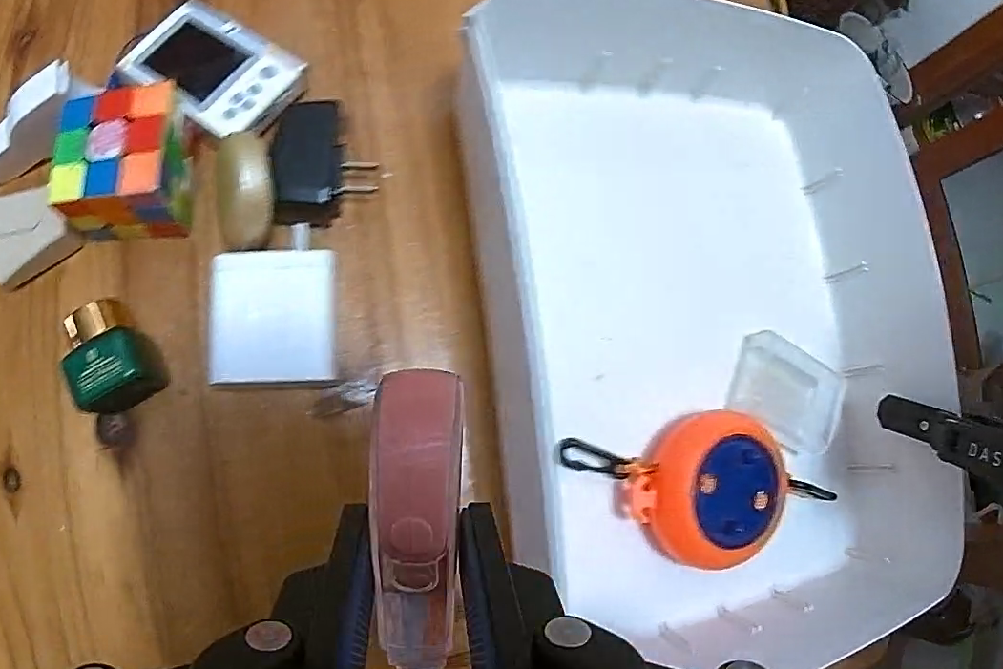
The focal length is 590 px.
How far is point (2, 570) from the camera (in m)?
0.235
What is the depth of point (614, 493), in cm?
26.9
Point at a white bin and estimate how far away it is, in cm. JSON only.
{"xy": [653, 192], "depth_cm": 28.9}
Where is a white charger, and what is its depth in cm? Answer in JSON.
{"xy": [276, 329], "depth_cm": 23.4}
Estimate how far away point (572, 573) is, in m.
0.263
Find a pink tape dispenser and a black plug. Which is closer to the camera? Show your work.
Pink tape dispenser: at (418, 450), depth ≈ 10.4 cm
Black plug: at (309, 163), depth ≈ 24.9 cm
Depths: 10.4 < 24.9
Closer to the camera: pink tape dispenser
